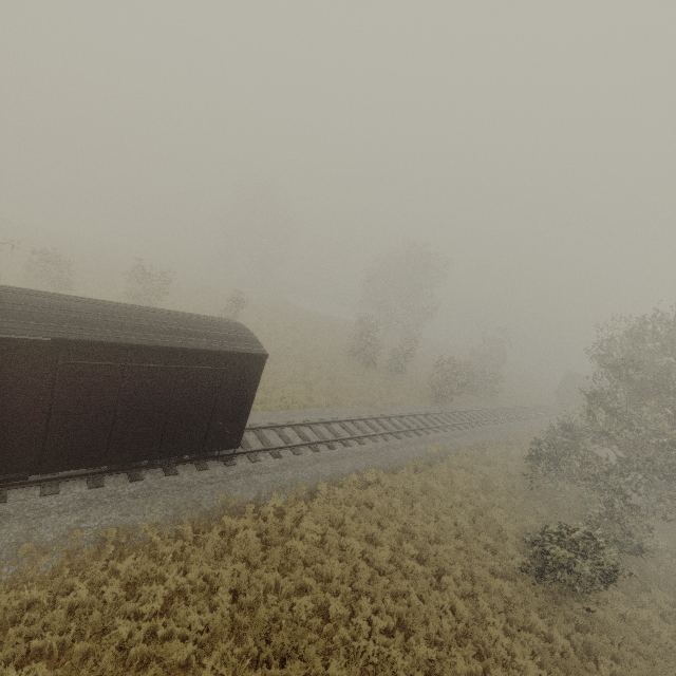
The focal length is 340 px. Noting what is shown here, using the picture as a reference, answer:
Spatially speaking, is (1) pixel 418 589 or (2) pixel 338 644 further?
(1) pixel 418 589

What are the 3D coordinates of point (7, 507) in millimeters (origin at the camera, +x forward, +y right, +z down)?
(8453, -8255, 4240)

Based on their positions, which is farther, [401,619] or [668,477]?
[668,477]

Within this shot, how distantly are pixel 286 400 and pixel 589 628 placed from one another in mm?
15656

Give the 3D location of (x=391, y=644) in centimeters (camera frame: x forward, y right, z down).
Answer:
(888, 140, 806)

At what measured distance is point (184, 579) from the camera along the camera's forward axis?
8.51m

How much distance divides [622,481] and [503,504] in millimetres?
5327

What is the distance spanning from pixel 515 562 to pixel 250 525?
10474mm

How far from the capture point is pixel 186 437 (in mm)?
10469

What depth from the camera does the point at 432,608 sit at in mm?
10258

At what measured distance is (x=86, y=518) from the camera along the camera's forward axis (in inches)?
356

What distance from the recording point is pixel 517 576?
1315 cm

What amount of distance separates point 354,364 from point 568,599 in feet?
73.4

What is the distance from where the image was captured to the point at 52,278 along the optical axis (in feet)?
78.1

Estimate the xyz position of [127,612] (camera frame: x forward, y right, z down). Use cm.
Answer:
(768, -479, 623)

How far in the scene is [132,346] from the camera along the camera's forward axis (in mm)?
8461

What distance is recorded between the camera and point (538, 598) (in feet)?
39.6

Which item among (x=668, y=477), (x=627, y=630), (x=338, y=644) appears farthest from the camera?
(x=668, y=477)

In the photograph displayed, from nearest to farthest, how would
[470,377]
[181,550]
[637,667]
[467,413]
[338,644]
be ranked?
[338,644] < [181,550] < [637,667] < [467,413] < [470,377]

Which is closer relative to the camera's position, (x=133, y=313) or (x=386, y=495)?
(x=133, y=313)

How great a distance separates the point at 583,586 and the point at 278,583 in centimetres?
1228
